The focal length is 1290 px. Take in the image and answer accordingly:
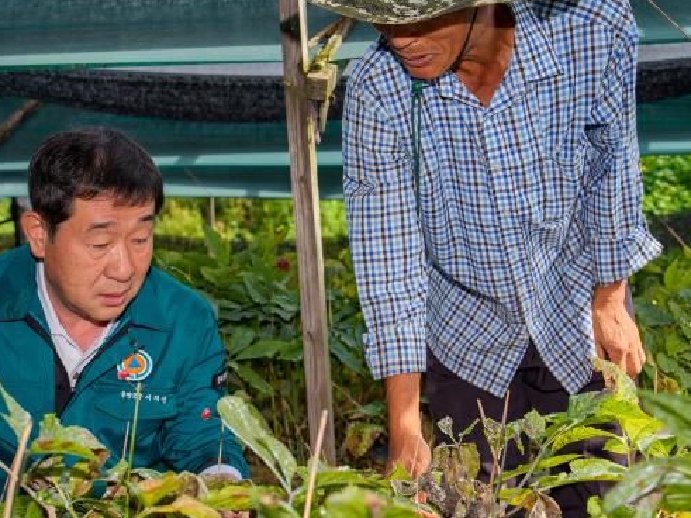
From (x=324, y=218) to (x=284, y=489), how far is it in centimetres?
1553

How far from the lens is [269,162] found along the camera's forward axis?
589 cm

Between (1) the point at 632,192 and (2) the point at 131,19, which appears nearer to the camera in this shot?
(1) the point at 632,192

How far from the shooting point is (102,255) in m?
1.97

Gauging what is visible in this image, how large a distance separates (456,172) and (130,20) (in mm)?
1521

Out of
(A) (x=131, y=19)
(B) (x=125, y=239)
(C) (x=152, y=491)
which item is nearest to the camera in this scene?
(C) (x=152, y=491)

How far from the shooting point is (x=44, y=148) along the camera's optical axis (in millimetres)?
2039

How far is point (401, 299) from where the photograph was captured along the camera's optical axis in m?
1.95

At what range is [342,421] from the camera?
10.7 feet

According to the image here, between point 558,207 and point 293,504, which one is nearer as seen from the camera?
point 293,504

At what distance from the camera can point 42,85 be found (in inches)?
193

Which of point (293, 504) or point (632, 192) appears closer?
point (293, 504)

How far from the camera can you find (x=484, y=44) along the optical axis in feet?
6.64

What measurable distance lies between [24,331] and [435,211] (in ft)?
2.32

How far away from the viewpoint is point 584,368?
2.15 m

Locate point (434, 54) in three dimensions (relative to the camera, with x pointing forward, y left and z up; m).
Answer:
(1.86, -0.13, 0.29)

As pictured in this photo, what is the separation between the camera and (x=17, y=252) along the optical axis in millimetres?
2163

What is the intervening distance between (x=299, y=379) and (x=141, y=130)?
259 centimetres

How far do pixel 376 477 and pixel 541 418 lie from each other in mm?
184

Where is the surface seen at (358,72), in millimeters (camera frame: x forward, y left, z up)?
(2035, -19, 292)

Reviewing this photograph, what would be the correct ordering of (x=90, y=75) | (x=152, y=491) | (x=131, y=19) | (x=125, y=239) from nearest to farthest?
1. (x=152, y=491)
2. (x=125, y=239)
3. (x=131, y=19)
4. (x=90, y=75)

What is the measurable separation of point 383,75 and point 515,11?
23 centimetres

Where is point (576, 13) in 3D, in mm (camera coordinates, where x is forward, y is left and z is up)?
(2028, -355, 378)
